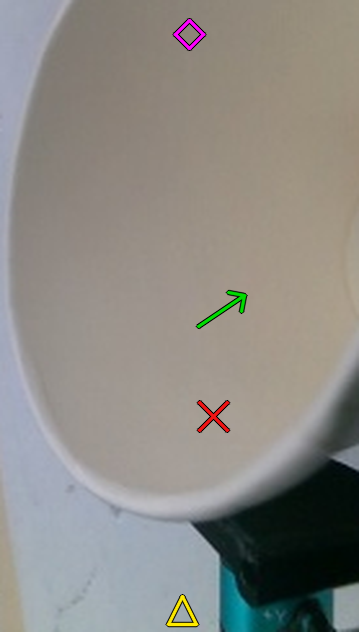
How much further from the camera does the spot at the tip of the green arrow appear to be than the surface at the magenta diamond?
The gap is 2.5 centimeters.
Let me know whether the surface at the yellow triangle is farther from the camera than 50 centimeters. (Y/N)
N.
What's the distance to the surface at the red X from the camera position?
It's roughly 9.1 centimeters from the lens.
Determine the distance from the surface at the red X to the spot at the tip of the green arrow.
approx 3.0 centimeters
